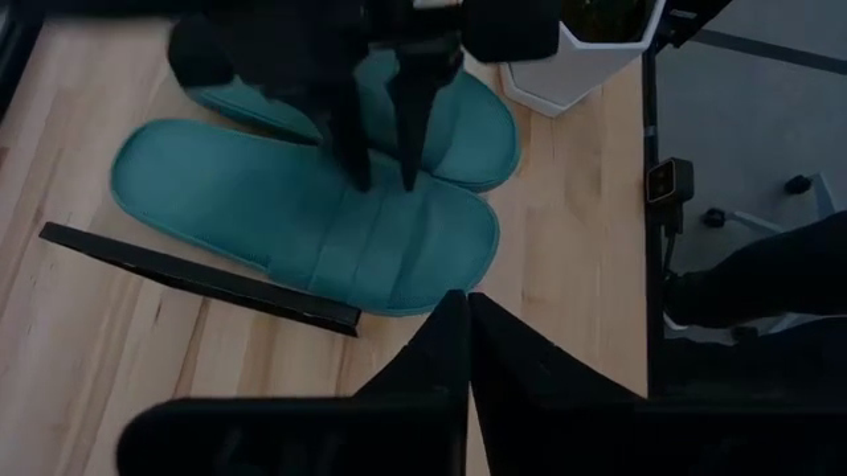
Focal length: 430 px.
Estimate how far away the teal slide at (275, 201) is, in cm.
28.7
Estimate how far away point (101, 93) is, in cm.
46.6
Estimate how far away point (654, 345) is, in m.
0.483
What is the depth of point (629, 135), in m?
0.547
